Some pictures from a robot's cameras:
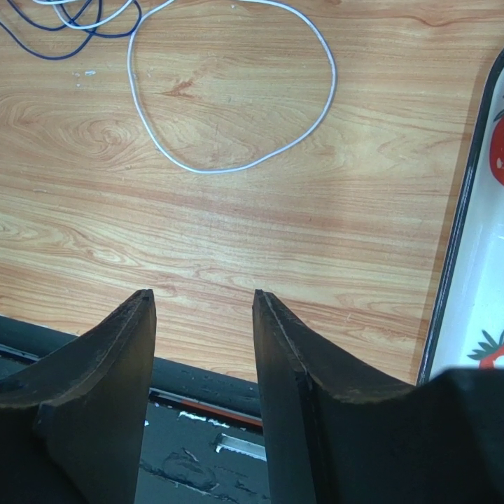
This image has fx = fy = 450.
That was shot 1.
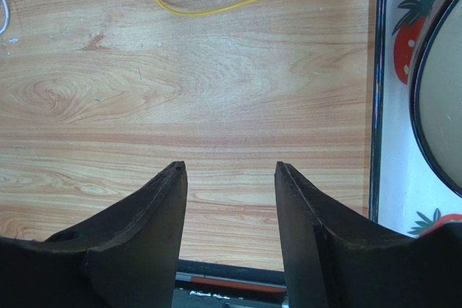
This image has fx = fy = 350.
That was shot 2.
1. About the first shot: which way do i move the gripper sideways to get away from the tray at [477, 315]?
left
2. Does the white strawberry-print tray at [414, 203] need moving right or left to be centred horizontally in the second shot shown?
left
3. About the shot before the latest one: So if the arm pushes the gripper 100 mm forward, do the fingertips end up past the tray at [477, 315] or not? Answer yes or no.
yes
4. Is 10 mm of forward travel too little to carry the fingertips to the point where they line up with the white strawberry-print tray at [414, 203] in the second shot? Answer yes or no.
yes
